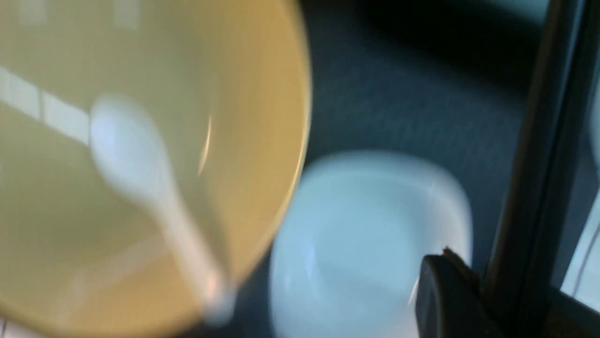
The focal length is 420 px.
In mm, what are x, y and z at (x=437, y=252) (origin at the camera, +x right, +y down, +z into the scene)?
(93, 54, 288)

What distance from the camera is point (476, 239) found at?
0.948ft

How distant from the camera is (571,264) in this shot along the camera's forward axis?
0.938ft

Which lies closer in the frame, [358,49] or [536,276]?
[536,276]

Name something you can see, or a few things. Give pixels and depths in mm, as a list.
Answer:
- dark bar (529, 154): 85 mm

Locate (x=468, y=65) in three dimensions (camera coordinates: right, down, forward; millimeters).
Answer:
(112, -71, 282)

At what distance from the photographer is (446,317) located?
87mm

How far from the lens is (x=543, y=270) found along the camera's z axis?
88mm

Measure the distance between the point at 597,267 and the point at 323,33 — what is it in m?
0.24

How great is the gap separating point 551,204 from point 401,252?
0.697 ft

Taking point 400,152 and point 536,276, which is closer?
point 536,276

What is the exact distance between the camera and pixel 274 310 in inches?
11.51

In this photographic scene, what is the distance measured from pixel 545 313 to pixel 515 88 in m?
0.23

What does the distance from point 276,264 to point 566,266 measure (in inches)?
7.68

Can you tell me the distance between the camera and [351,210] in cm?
28.8

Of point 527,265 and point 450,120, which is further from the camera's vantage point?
point 450,120

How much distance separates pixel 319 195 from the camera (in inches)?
11.35

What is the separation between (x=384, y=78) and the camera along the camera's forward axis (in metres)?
0.28
